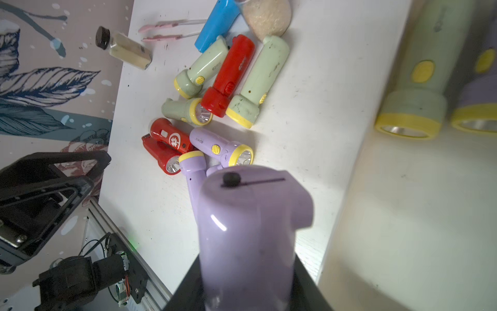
<question>What's the red flashlight seen at (x=214, y=103)'s width?</question>
<answer>Looks like 3.4 centimetres.</answer>
<question>Tell me how far into the scene the green torch seen at (x=242, y=111) sits, measured from the camera.</question>
<answer>Roughly 24.7 centimetres from the viewpoint.</answer>
<question>Along the viewing direction, how far away is the lilac flashlight seen at (x=233, y=153)?</question>
<answer>Maybe 24.7 centimetres.</answer>
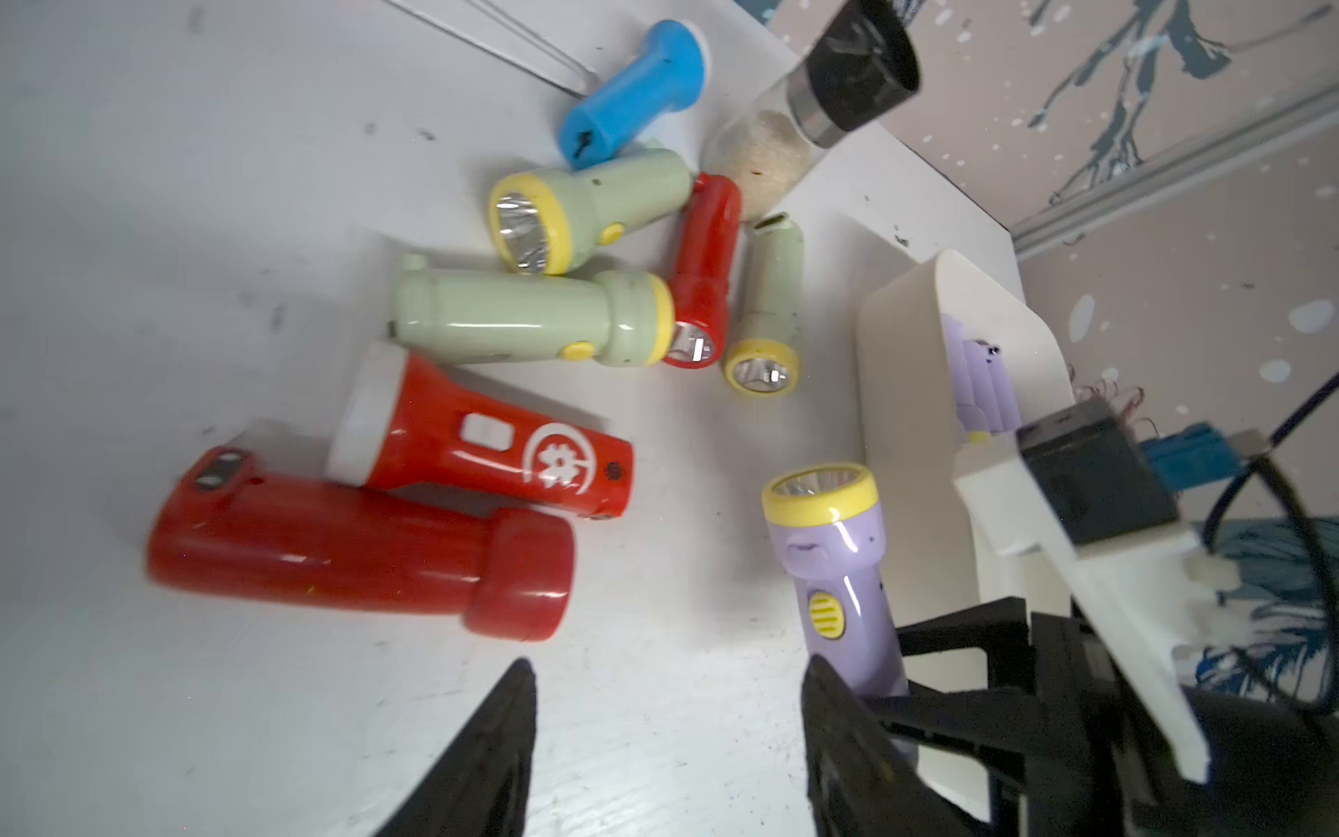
<question>Tell me how far into the scene the red flashlight seen at (x=699, y=286) sits, measured from the camera.</question>
<answer>Roughly 25.5 centimetres from the viewpoint.</answer>
<question>Along the viewing direction, how far away is the lilac flashlight seen at (x=820, y=503)?</question>
<answer>Maybe 17.4 centimetres.</answer>
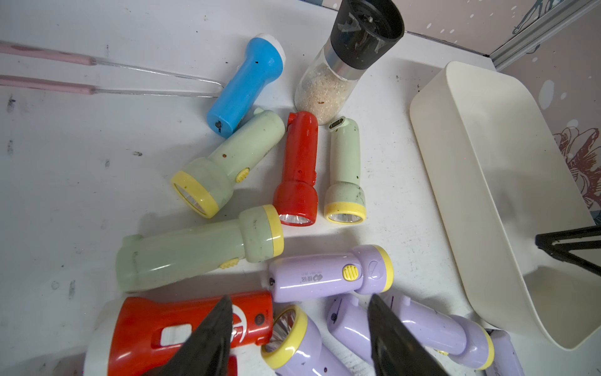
<question>Tell me how far into the scene the cream-white shallow rectangular plastic tray sits, measured from the camera.</question>
<answer>Roughly 40.6 centimetres from the viewpoint.</answer>
<question>Along the viewing direction, how far away is the lilac flashlight seen at (x=315, y=276)?</question>
<answer>Maybe 18.7 centimetres.</answer>
